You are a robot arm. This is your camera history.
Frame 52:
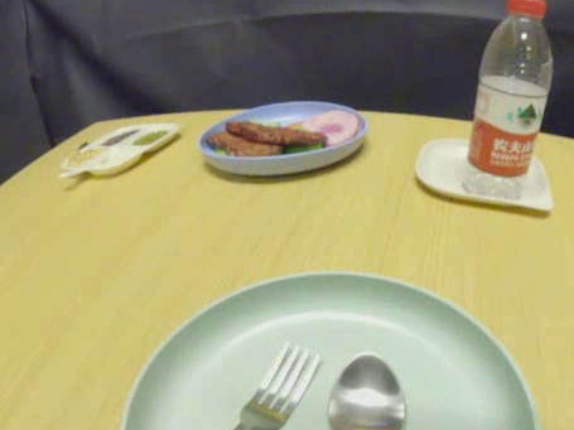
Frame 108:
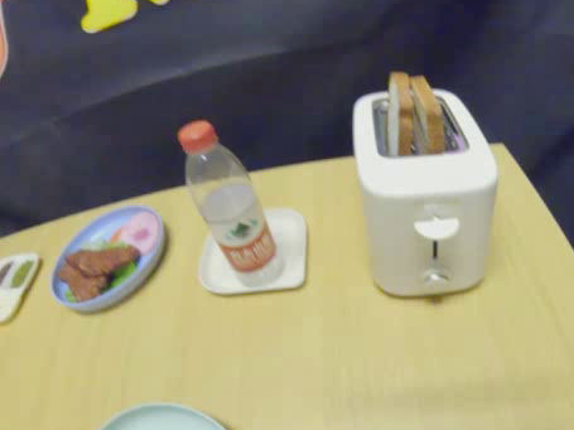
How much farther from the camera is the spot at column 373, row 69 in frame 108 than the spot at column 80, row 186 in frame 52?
119 mm.
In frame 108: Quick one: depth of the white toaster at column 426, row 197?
305 mm.
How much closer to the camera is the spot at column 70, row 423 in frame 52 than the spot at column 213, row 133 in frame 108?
150 mm.
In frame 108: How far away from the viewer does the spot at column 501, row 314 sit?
360 mm.
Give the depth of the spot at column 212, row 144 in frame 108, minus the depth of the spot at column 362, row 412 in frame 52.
180 mm.
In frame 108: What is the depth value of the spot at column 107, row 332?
473 mm.
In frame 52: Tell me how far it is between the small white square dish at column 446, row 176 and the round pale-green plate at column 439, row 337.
241 mm.
